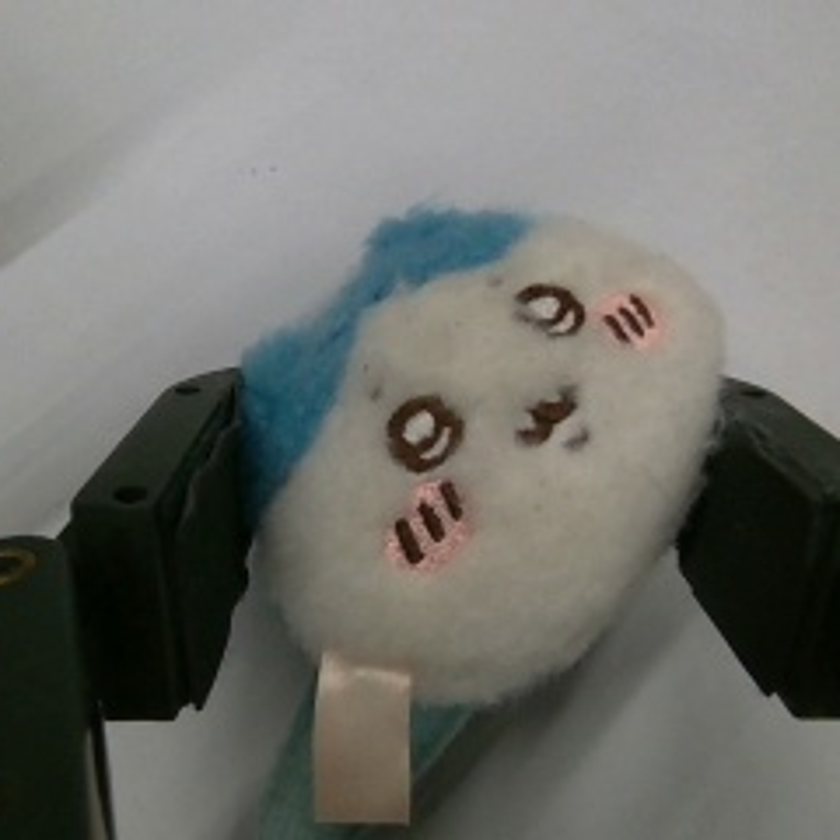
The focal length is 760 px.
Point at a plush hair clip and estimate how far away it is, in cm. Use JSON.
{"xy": [481, 407], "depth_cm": 7.3}
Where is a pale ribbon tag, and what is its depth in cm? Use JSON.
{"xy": [365, 694], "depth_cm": 7.3}
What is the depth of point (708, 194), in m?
0.14
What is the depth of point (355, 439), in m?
0.07
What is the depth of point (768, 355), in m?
0.13
